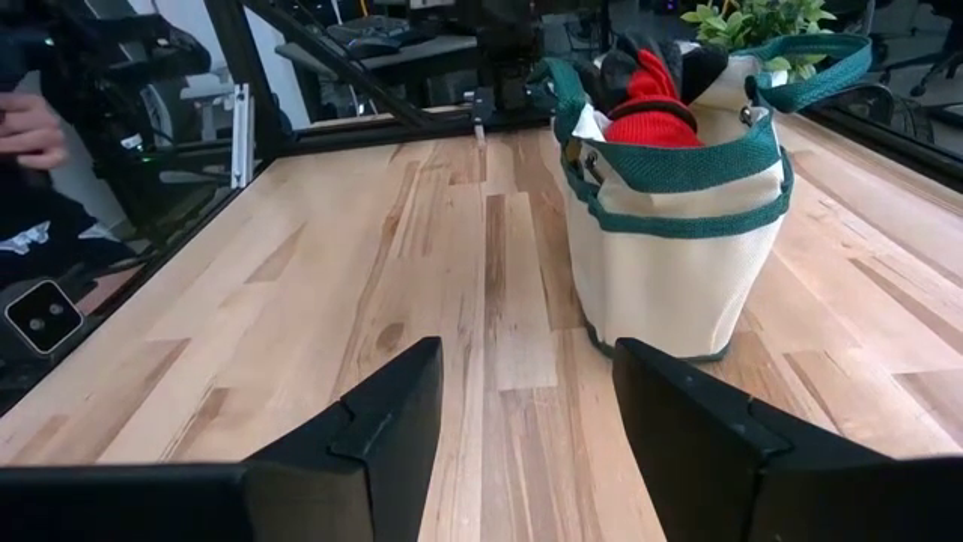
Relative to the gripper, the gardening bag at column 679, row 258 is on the right.
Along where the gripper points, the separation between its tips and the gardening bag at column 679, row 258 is 5.0 inches.
